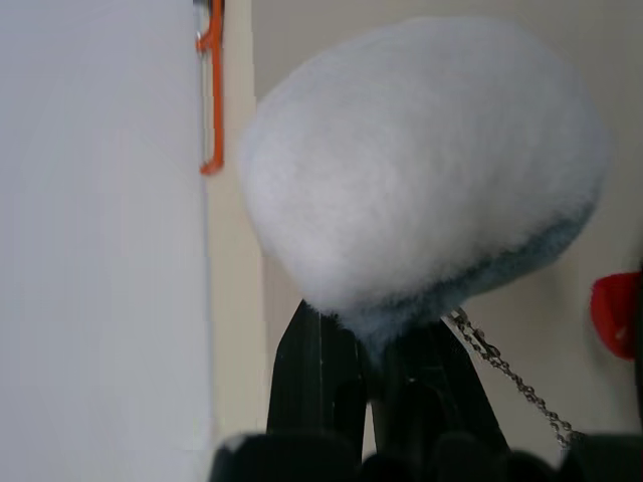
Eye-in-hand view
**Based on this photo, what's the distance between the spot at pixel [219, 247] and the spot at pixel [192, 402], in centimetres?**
approx 24.4 cm

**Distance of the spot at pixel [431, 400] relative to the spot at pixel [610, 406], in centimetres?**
Around 11.8 cm, point to point.

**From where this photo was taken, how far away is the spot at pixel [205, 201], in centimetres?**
The depth is 62.6 cm.

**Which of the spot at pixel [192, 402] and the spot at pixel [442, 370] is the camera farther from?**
The spot at pixel [192, 402] is farther.

